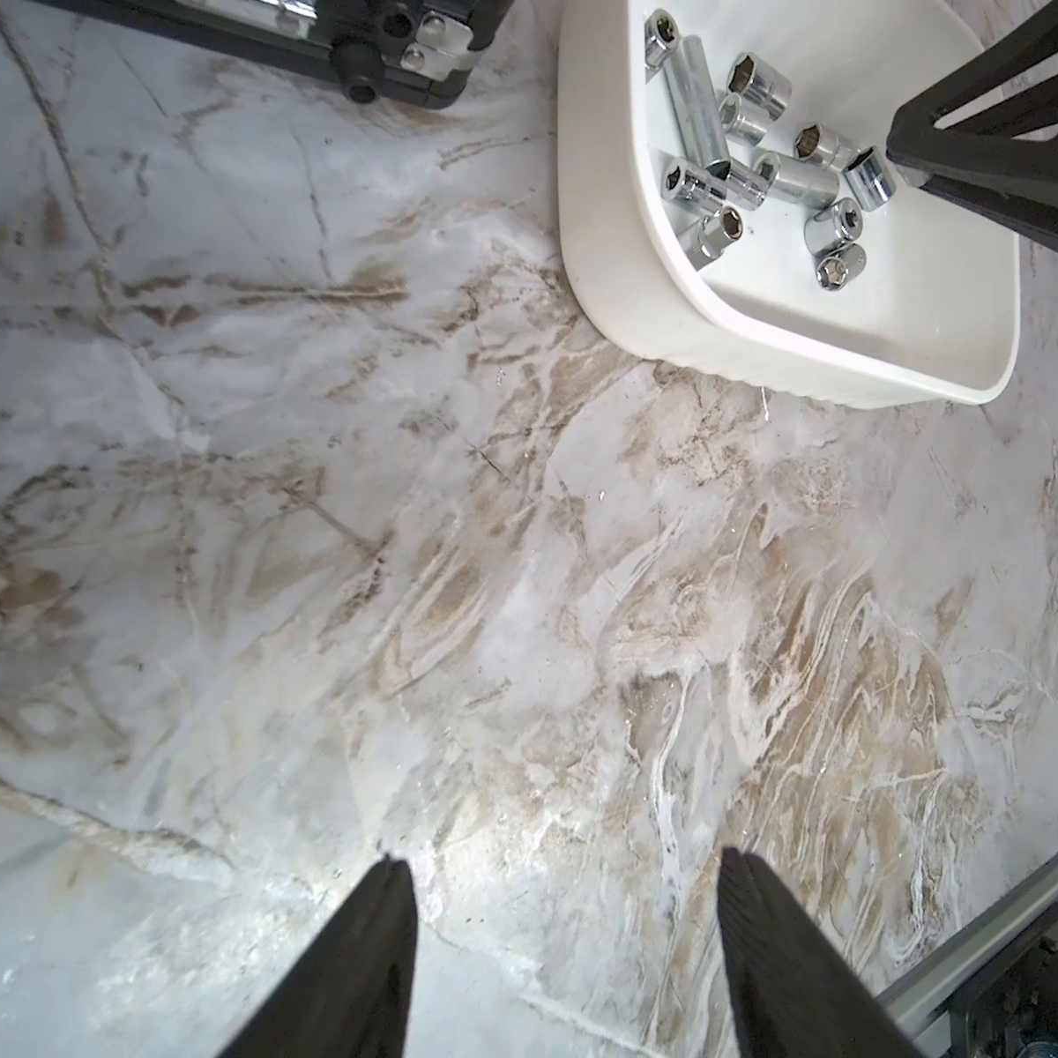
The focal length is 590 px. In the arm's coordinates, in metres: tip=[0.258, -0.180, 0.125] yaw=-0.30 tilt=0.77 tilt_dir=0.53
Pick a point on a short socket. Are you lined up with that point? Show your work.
Short socket: pixel (836, 226)
Where the gripper would land, going straight down: (377, 742)
Gap right in the image ≈ 0.209 m
Gap up in the image ≈ 0.212 m
Image right, in the arm's axes = (cos(yaw), sin(yaw)) = (cos(-0.30), sin(-0.30)) = (0.955, -0.296)
Image up, in the arm's axes = (-sin(yaw), cos(yaw)) = (0.296, 0.955)
Move = gap right × image right + gap up × image up = 0.209 × (0.955, -0.296) + 0.212 × (0.296, 0.955) = (0.262, 0.141) m
Target = tip + move = (0.258, -0.180) + (0.262, 0.141) = (0.520, -0.039) m
Distance to move = √(0.262² + 0.141²) = 0.298 m
Lined up (within 0.02 m)? 0.298 ≥ 0.02, so no
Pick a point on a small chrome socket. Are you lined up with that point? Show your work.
Small chrome socket: pixel (706, 240)
Where the gripper would land, going straight down: (377, 742)
Gap right in the image ≈ 0.122 m
Gap up in the image ≈ 0.179 m
Image right, in the arm's axes = (cos(yaw), sin(yaw)) = (cos(-0.30), sin(-0.30)) = (0.955, -0.296)
Image up, in the arm's axes = (-sin(yaw), cos(yaw)) = (0.296, 0.955)
Move = gap right × image right + gap up × image up = 0.122 × (0.955, -0.296) + 0.179 × (0.296, 0.955) = (0.169, 0.135) m
Target = tip + move = (0.258, -0.180) + (0.169, 0.135) = (0.427, -0.045) m
Distance to move = √(0.169² + 0.135²) = 0.216 m
Lined up (within 0.02 m)? 0.216 ≥ 0.02, so no
